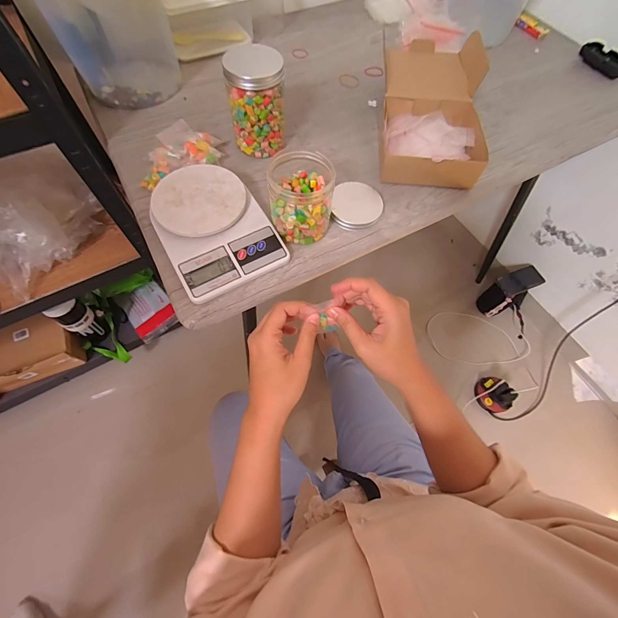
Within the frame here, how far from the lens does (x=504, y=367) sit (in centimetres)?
119.1

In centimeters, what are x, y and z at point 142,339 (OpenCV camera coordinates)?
(-57.3, 10.5, 107.9)

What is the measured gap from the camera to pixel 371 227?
496mm

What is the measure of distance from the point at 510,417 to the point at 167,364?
127.9cm

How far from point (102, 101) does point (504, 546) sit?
86.0 cm

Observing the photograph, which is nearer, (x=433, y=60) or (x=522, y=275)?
(x=433, y=60)

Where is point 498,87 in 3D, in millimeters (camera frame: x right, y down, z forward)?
(404, -472, 668)

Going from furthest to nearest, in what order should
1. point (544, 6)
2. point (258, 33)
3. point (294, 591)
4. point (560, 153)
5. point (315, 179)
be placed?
1. point (544, 6)
2. point (258, 33)
3. point (560, 153)
4. point (315, 179)
5. point (294, 591)

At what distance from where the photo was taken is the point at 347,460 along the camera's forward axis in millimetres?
568

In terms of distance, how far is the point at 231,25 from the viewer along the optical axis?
0.740 metres

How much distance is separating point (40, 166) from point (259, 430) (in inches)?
36.35

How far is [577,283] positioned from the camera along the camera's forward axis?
3.454 feet

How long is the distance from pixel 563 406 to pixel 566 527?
1360mm

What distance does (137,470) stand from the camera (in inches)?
46.78

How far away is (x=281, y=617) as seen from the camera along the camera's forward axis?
20.5cm

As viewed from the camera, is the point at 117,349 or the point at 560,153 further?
the point at 117,349

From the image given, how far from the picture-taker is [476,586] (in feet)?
0.628

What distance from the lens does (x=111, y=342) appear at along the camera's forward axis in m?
1.063

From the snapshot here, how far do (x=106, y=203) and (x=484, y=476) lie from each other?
74.3cm

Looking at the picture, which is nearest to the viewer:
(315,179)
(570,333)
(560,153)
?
(315,179)

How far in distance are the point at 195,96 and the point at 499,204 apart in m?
1.002

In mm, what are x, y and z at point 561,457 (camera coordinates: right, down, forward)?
(1032, 607, 1281)

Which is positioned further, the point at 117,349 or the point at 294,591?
the point at 117,349
